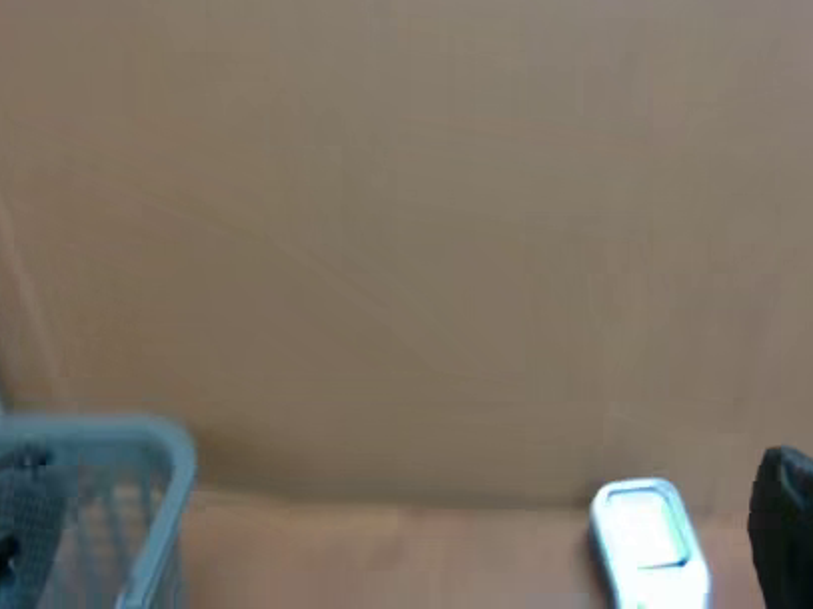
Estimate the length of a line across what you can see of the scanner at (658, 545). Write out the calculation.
Actual size: about 10.6 cm
Edges: (602, 562), (696, 534)
Size in pixels = sqrt((696 - 602)^2 + (562 - 534)^2) = 98 px
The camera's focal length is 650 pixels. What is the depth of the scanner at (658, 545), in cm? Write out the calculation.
Depth = focal length * actual size / size in pixels = 650 * 10.6 / 98 = 70.3 cm
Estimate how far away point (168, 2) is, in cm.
57.0
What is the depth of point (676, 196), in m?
0.602
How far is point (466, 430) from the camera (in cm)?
75.8
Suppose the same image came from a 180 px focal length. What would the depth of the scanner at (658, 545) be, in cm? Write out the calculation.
Depth = focal length * actual size / size in pixels = 180 * 10.6 / 98 = 19.5 cm
